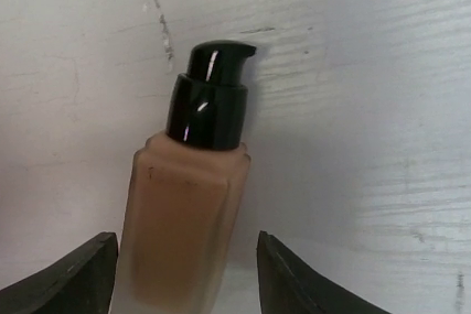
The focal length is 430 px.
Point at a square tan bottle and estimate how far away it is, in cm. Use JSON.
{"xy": [190, 169], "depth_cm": 12.5}
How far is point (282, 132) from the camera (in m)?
0.145
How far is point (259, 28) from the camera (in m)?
0.137
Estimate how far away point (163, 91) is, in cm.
15.3
